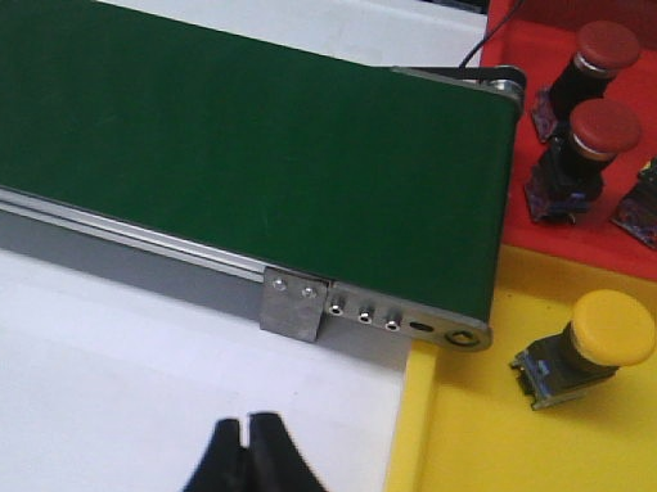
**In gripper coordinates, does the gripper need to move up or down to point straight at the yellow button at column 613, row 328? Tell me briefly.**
It's down.

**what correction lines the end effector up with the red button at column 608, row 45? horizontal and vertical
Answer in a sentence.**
Aligning the claw with the red button at column 608, row 45 in the end effector's frame takes 21.4 cm to the right and 7.6 cm up.

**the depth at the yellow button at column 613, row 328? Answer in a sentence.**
The yellow button at column 613, row 328 is at a depth of 29.2 cm.

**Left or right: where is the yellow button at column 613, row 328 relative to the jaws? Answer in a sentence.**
To center on the yellow button at column 613, row 328, the arm must translate right.

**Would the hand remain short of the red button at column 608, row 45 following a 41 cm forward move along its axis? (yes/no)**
no

